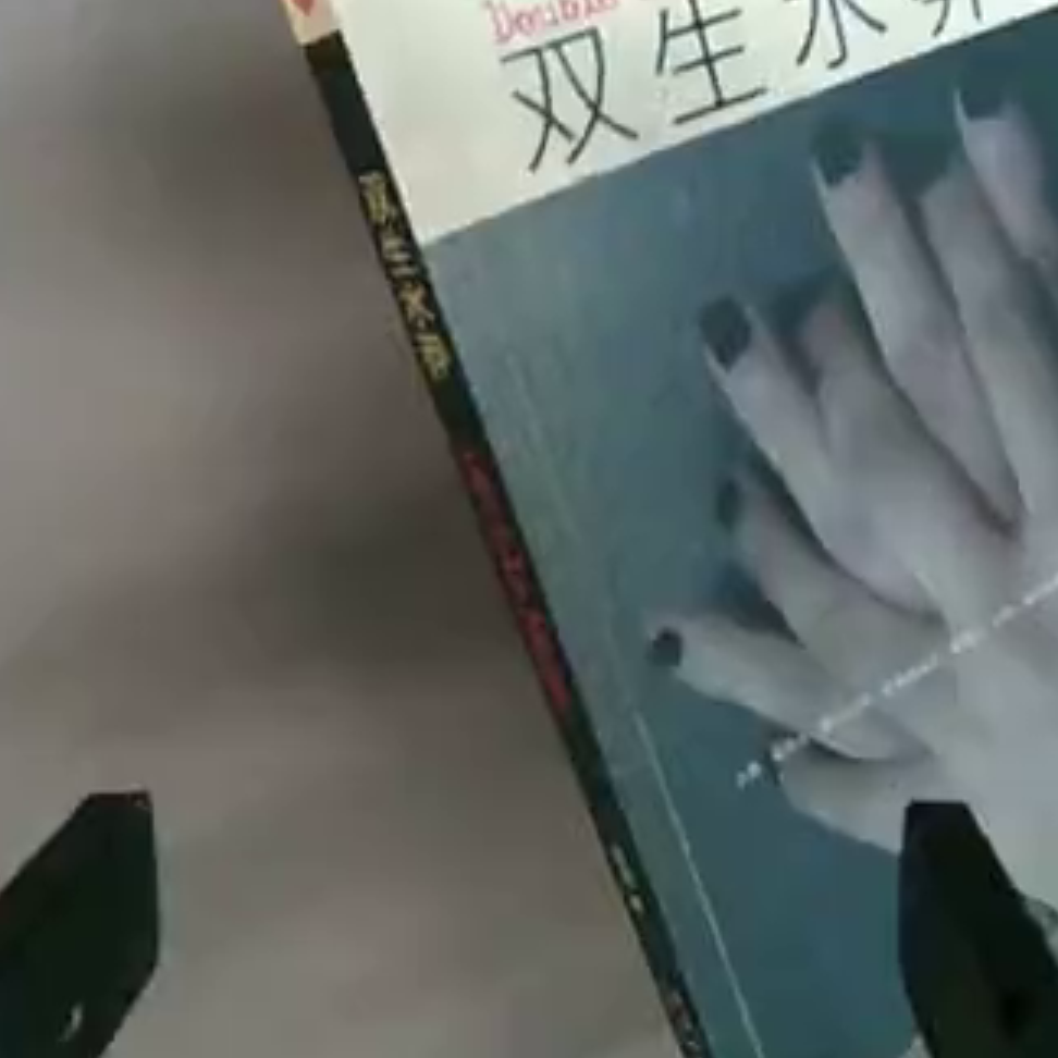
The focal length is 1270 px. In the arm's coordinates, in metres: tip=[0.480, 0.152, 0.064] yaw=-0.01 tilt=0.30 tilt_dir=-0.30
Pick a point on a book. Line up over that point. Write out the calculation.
Book: pixel (811, 86)
Spot straight below the gripper: (455, 628)
Error right in the image ≈ 0.051 m
Error up in the image ≈ 0.090 m
Image right, in the arm's axes = (cos(yaw), sin(yaw)) = (cos(-0.01), sin(-0.01)) = (1.000, -0.010)
Image up, in the arm's axes = (-sin(yaw), cos(yaw)) = (0.010, 1.000)
Move = error right × image right + error up × image up = 0.051 × (1.000, -0.010) + 0.090 × (0.010, 1.000) = (0.052, 0.089) m
Target = tip + move = (0.480, 0.152) + (0.052, 0.089) = (0.532, 0.241) m
Distance to move = √(0.052² + 0.089²) = 0.103 m
Already lined up (within 0.02 m)? 0.103 ≥ 0.02, so no
